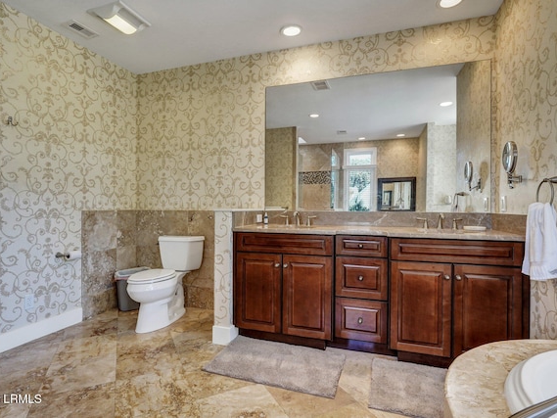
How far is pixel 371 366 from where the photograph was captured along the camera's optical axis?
196 centimetres

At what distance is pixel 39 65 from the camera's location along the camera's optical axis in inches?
94.7

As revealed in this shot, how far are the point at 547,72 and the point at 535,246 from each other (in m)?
0.91

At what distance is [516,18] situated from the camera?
1892mm

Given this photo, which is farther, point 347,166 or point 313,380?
point 347,166

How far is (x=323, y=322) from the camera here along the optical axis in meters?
2.12

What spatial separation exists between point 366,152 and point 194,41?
185 cm

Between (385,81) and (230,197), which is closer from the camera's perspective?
(385,81)

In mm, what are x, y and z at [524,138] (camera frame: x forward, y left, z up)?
(1799, -1505, 432)

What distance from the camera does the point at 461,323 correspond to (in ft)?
6.02

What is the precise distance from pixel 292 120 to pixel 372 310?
1814 mm

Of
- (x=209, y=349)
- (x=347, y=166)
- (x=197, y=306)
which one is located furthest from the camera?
(x=197, y=306)

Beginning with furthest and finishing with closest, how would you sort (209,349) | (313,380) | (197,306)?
1. (197,306)
2. (209,349)
3. (313,380)

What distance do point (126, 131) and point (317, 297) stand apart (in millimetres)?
2706

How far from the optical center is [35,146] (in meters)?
2.38

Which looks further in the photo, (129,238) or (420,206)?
(129,238)

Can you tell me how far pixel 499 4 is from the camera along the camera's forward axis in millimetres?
2116

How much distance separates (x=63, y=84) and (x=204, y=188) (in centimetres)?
152

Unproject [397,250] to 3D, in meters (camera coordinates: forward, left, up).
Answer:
(1.98, -0.81, -0.28)

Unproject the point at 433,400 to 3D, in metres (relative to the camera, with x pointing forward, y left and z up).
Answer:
(1.60, -0.85, -1.05)

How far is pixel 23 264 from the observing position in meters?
2.30

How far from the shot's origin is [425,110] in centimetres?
245

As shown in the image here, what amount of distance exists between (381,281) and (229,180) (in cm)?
174
